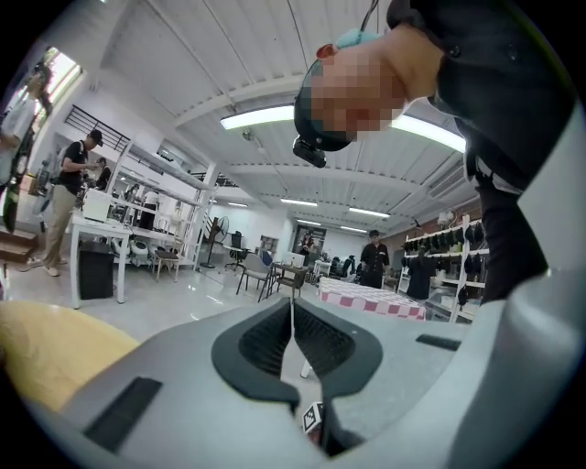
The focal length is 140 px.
<question>Who's farther from the camera here, the point at 390,299 or the point at 343,174?</question>
<answer>the point at 343,174</answer>
<question>please estimate depth for the point at 206,261
In cm, please.</question>
<answer>362 centimetres</answer>
<question>Which is farther out, the point at 360,244 or the point at 181,281?</question>
<answer>the point at 360,244</answer>
<question>the camera and the point at 406,217 less than 300 centimetres apart? (Y/N)</question>
<answer>N</answer>
<question>What's the depth of the point at 268,208 in this frame in cm?</question>
<answer>517 centimetres</answer>
<question>The point at 343,174 from the point at 206,261, distance in cm?</question>
<answer>429 centimetres</answer>
